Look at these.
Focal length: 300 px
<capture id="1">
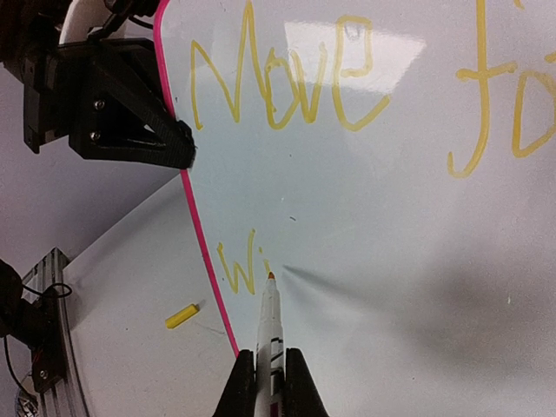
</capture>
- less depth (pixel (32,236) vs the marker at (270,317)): The marker at (270,317).
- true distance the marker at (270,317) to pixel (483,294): 93 millimetres.
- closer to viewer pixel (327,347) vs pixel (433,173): Pixel (433,173).
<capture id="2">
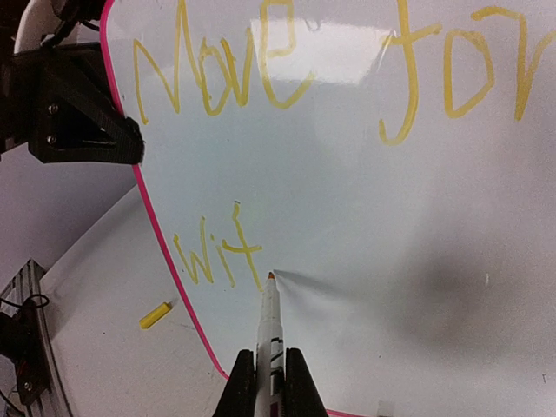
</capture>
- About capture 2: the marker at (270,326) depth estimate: 114 millimetres.
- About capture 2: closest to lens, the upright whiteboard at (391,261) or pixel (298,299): The upright whiteboard at (391,261).
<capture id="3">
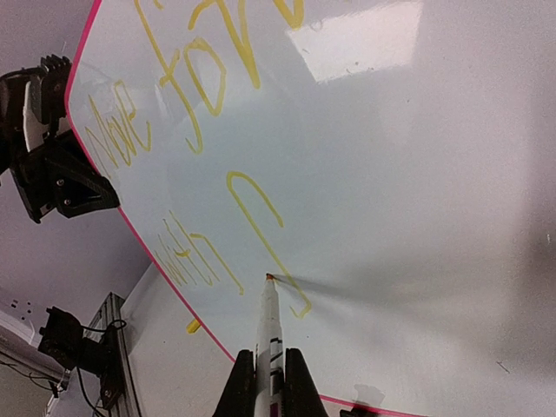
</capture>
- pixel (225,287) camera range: 187 millimetres.
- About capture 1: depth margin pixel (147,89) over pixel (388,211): 34 millimetres.
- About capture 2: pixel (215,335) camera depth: 207 millimetres.
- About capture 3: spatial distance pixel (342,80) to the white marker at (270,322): 91 millimetres.
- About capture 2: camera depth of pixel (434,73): 82 millimetres.
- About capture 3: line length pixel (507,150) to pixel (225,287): 170 millimetres.
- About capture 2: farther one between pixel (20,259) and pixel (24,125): Pixel (20,259).
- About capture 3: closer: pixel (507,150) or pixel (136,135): Pixel (507,150).
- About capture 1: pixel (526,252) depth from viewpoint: 86 millimetres.
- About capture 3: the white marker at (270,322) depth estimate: 113 millimetres.
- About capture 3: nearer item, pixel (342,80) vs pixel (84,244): Pixel (342,80).
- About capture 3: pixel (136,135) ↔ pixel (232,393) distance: 140 millimetres.
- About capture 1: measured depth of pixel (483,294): 102 millimetres.
